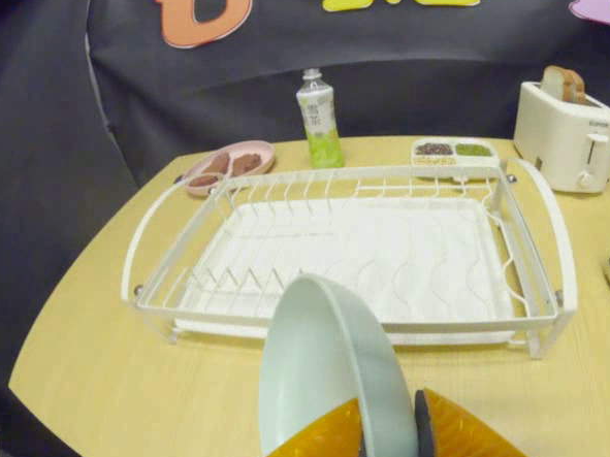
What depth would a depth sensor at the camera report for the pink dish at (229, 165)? Along the camera's viewing axis, the pink dish at (229, 165) is 715 mm out.
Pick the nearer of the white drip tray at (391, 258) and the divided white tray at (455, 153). Between the white drip tray at (391, 258) and the divided white tray at (455, 153), the one more in the foreground is the white drip tray.
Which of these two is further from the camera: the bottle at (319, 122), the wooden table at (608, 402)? Of the pair the bottle at (319, 122) and the wooden table at (608, 402), the one farther out is the bottle.
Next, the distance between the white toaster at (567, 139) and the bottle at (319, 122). The vector from the white toaster at (567, 139) to the bottle at (319, 122) has a length of 400 mm.
